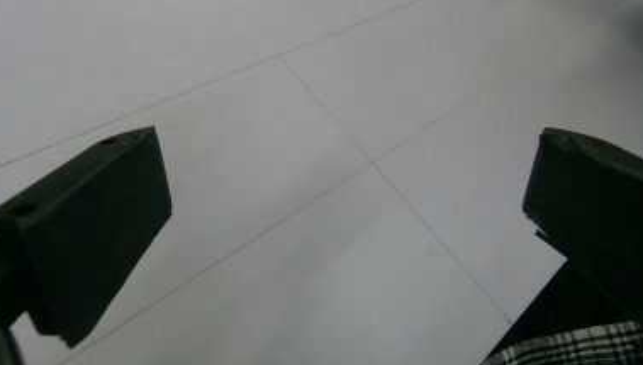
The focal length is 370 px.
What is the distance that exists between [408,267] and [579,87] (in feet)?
0.712

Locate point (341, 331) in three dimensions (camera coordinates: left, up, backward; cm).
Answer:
(-0.9, -6.7, -16.6)

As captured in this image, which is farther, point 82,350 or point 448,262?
point 448,262

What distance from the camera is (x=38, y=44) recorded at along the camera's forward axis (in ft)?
0.657

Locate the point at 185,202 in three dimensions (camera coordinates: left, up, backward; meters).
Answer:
(0.065, -0.010, -0.177)

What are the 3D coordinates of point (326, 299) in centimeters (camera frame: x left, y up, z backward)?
(-0.2, -5.4, -17.1)

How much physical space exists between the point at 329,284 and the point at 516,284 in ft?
0.332

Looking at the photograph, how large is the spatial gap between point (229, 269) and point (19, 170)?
10.7 cm

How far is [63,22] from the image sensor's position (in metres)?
0.211

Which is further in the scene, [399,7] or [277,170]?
[399,7]

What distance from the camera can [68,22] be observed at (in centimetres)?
21.1

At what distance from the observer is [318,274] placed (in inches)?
6.89

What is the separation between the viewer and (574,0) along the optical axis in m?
0.341

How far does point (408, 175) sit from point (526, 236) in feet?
0.249

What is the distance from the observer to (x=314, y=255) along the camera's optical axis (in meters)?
0.179

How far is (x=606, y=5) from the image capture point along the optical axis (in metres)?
0.349

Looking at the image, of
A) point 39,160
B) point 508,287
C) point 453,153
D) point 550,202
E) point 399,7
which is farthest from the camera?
point 399,7

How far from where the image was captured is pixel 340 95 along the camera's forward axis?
22.9cm

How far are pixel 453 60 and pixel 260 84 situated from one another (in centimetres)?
14.4

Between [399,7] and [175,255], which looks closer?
[175,255]

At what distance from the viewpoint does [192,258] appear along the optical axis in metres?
0.166

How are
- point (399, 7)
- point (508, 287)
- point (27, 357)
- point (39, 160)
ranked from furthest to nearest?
point (399, 7) > point (508, 287) > point (39, 160) > point (27, 357)

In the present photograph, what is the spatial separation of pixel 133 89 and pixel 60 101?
3.5 centimetres
